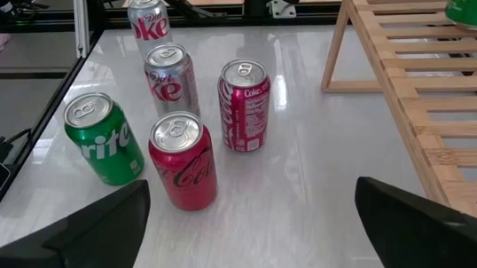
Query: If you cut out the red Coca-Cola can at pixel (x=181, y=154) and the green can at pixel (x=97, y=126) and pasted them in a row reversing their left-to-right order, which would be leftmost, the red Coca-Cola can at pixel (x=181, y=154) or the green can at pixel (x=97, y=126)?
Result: the red Coca-Cola can
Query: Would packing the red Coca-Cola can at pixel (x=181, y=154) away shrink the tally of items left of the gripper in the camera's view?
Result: yes
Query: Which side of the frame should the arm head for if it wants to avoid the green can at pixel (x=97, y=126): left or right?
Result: right
